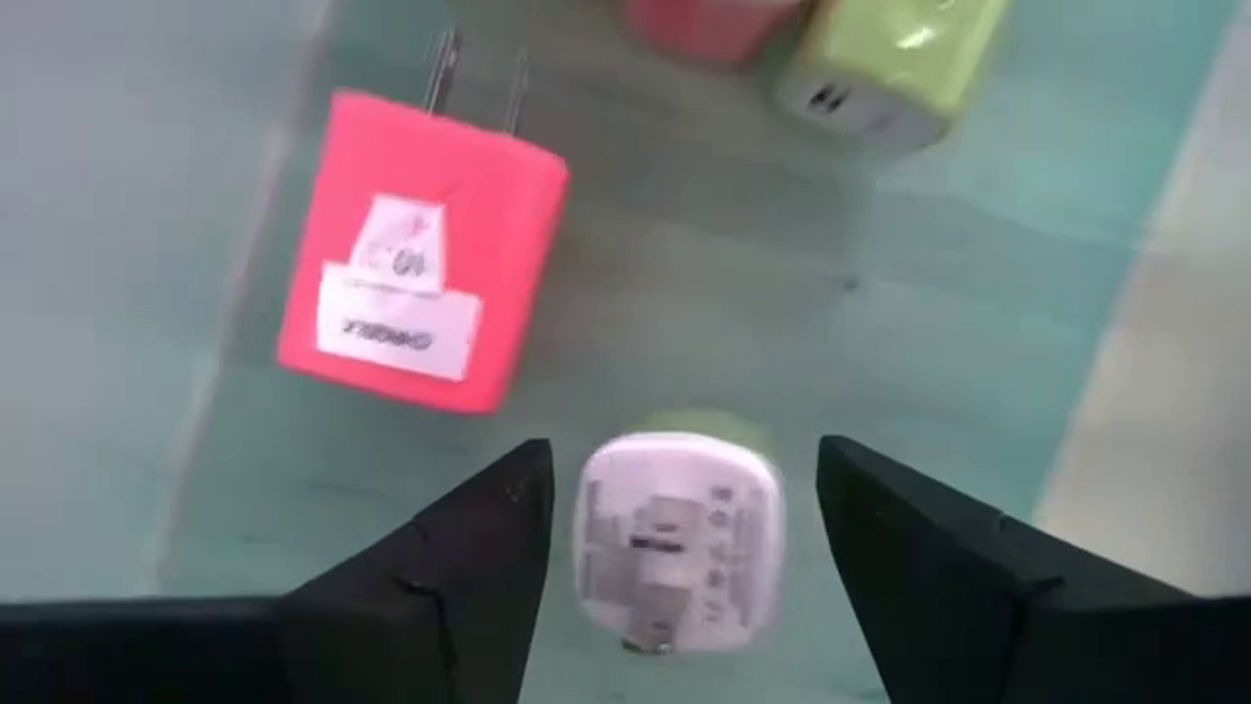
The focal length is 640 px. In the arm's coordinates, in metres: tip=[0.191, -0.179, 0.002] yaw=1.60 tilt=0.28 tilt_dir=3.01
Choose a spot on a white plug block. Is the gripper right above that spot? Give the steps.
White plug block: at (673, 540)
Where the gripper would land: (697, 462)
Gap right in the image ≈ -0.006 m
Gap up in the image ≈ -0.007 m
Image right, in the arm's axes = (cos(yaw), sin(yaw)) = (cos(1.60), sin(1.60)) = (-0.029, 1.000)
Image up, in the arm's axes = (-sin(yaw), cos(yaw)) = (-1.000, -0.029)
Move = gap right × image right + gap up × image up = -0.006 × (-0.029, 1.000) + (-0.007) × (-1.000, -0.029) = (0.007, -0.006) m
Target = tip + move = (0.191, -0.179) + (0.007, -0.006) = (0.198, -0.185) m
Distance to move = √(0.007² + (-0.006)²) = 0.009 m
Lined up (within 0.02 m)? 0.009 < 0.02, so yes
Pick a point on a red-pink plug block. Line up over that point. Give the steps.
Red-pink plug block: at (423, 255)
Where the gripper would land: (697, 462)
Gap right in the image ≈ -0.040 m
Gap up in the image ≈ 0.033 m
Image right, in the arm's axes = (cos(yaw), sin(yaw)) = (cos(1.60), sin(1.60)) = (-0.029, 1.000)
Image up, in the arm's axes = (-sin(yaw), cos(yaw)) = (-1.000, -0.029)
Move = gap right × image right + gap up × image up = -0.040 × (-0.029, 1.000) + 0.033 × (-1.000, -0.029) = (-0.032, -0.041) m
Target = tip + move = (0.191, -0.179) + (-0.032, -0.041) = (0.159, -0.220) m
Distance to move = √((-0.032)² + (-0.041)²) = 0.052 m
Lined up already (within 0.02 m)? 0.052 ≥ 0.02, so no
